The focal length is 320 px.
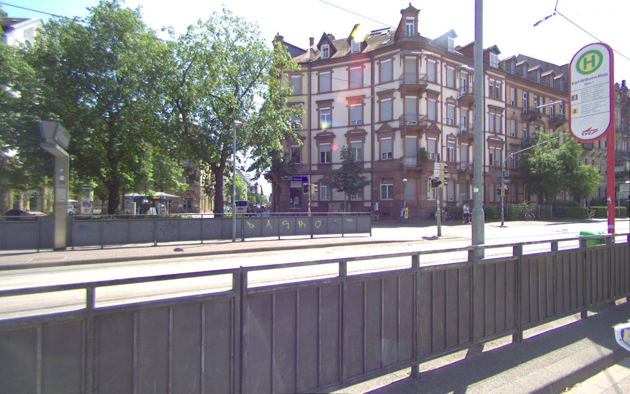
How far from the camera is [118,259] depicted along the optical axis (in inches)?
321

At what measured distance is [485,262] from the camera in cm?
797

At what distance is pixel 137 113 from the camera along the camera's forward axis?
18.2m

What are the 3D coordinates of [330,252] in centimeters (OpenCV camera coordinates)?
(39, 152, 963)

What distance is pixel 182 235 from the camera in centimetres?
1074

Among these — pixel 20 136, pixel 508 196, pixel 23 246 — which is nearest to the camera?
pixel 23 246

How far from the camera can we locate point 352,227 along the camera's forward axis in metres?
14.0

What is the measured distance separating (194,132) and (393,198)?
1887 cm

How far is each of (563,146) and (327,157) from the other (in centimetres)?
2479

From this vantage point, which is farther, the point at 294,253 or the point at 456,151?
the point at 456,151

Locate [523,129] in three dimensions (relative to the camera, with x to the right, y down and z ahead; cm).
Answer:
(2540, -830, 3974)

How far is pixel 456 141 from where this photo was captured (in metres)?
33.1

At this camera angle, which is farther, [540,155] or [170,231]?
[540,155]

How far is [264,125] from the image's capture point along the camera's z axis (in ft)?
54.0

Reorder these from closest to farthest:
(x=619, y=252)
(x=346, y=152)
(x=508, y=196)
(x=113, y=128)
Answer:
(x=619, y=252), (x=113, y=128), (x=346, y=152), (x=508, y=196)

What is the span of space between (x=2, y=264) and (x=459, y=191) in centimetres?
3443

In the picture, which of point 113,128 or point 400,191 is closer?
point 113,128

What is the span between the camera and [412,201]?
99.1ft

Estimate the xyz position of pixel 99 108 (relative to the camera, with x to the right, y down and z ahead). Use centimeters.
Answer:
(-1150, -461, 1705)

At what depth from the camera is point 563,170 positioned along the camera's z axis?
33.8 m

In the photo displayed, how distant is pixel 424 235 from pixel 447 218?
1683 centimetres

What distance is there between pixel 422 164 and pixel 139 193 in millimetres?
37295

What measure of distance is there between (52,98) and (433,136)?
28.7 meters
